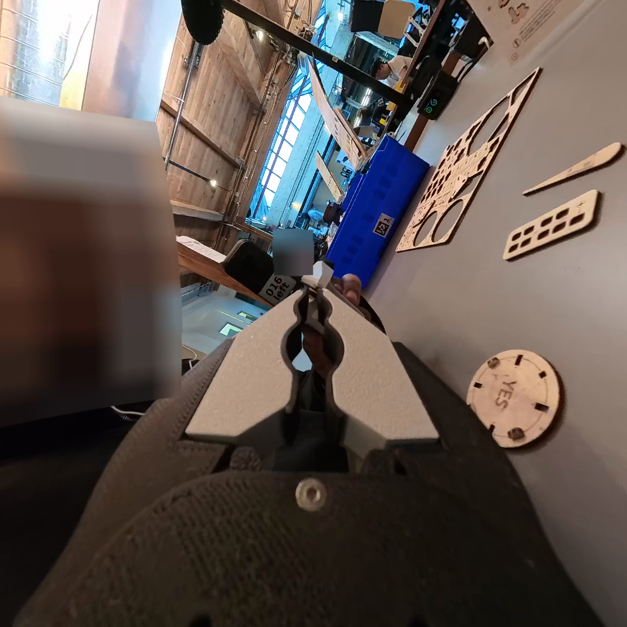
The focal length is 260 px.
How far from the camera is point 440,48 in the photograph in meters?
2.430

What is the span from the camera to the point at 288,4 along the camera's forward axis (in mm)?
4965

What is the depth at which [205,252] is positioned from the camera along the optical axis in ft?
7.060

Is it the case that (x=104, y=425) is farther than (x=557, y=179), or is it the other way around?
(x=104, y=425)

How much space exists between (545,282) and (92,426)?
36.0cm

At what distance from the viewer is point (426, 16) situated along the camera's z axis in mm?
2131

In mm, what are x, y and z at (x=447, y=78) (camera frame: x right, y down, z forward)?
(290, -509, 570)

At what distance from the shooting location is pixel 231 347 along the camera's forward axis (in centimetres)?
9.1

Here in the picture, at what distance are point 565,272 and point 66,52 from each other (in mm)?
2748

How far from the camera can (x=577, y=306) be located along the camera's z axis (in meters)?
0.129

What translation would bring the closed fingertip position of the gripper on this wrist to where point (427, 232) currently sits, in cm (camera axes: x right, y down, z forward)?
(15.8, -9.8, 21.3)

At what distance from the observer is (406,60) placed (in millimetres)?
2856

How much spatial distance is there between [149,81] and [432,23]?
2209 millimetres

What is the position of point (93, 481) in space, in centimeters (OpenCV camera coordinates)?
(-16.3, 12.5, 19.5)

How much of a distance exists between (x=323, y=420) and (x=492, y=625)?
26.5cm

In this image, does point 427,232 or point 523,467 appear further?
point 427,232

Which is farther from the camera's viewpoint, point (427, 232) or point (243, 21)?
point (243, 21)

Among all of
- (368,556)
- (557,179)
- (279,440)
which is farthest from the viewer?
(557,179)

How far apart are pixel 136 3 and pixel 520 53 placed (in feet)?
9.427

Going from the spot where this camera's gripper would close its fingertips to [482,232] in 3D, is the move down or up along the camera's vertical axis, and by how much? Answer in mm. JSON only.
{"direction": "up", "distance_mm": 58}

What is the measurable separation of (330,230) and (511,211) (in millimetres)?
2389

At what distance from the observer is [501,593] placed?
39 millimetres

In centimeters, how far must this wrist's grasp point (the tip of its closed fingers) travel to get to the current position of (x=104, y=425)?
23.8

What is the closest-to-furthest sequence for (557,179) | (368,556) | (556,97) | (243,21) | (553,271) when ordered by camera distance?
(368,556) → (553,271) → (557,179) → (556,97) → (243,21)

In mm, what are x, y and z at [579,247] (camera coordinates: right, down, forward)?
(143, -35, 141)

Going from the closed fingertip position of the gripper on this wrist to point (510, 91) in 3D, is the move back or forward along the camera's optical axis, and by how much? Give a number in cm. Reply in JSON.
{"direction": "forward", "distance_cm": 14.3}

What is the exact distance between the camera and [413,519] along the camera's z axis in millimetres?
47
